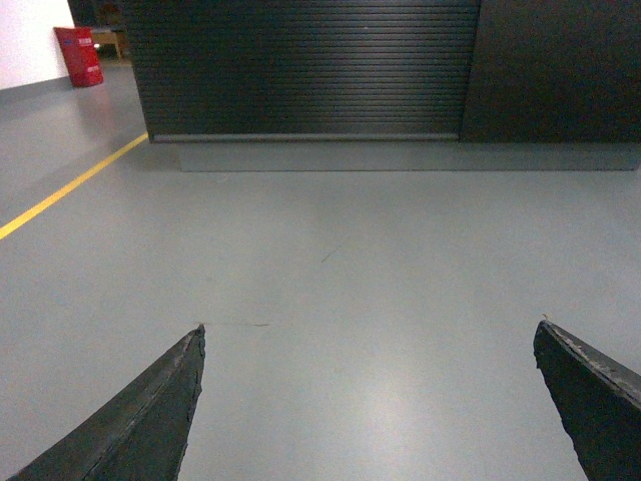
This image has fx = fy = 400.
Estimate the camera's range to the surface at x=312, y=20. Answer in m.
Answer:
About 1.528 metres
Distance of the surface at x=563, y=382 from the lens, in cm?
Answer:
About 8.5 centimetres
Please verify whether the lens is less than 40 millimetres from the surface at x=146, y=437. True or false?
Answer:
False
